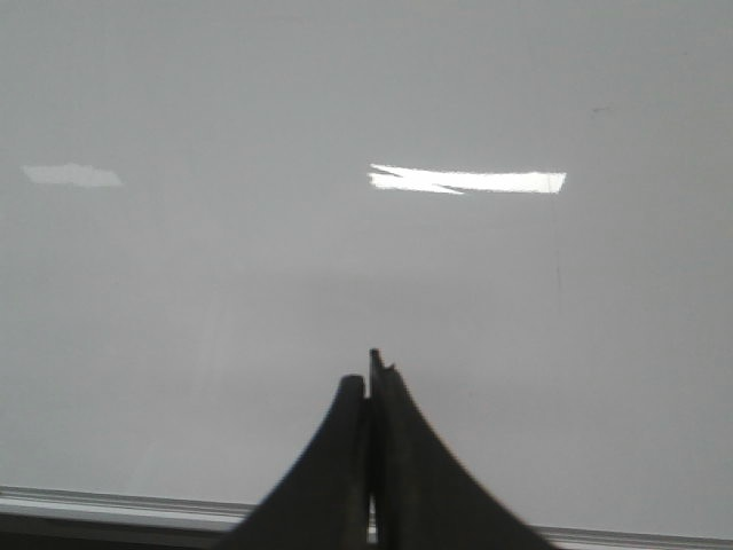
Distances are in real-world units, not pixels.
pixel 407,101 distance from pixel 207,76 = 0.12 m.
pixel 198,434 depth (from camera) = 0.36 m.
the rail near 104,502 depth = 0.37 m.
